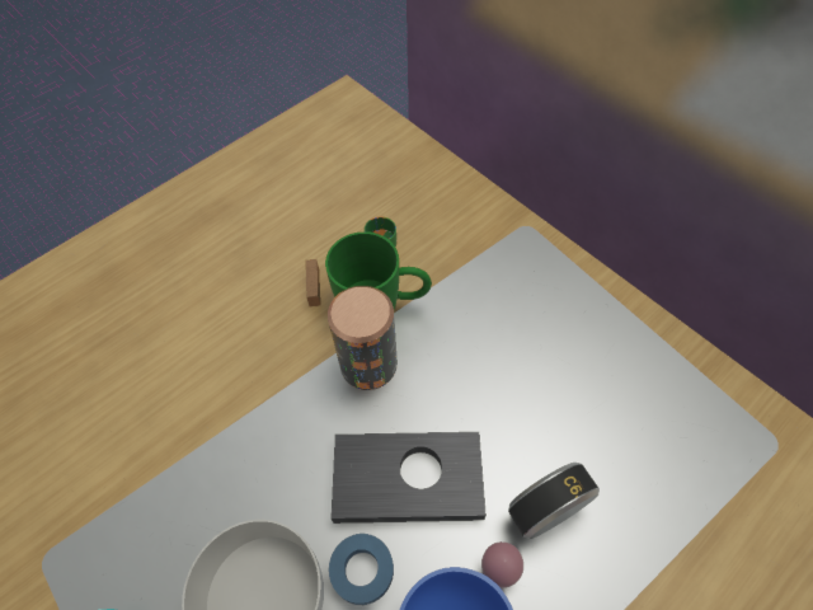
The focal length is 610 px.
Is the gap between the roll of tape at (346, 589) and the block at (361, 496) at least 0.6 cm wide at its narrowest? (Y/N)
Y
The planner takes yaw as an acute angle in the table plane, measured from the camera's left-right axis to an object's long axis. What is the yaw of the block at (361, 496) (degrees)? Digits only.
1
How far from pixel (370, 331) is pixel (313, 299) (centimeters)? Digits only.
16.8
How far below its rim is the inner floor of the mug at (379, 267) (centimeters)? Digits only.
8.5
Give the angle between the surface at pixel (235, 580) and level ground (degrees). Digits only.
0
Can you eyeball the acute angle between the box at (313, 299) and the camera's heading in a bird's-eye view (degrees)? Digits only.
5
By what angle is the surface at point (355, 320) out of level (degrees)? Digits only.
0
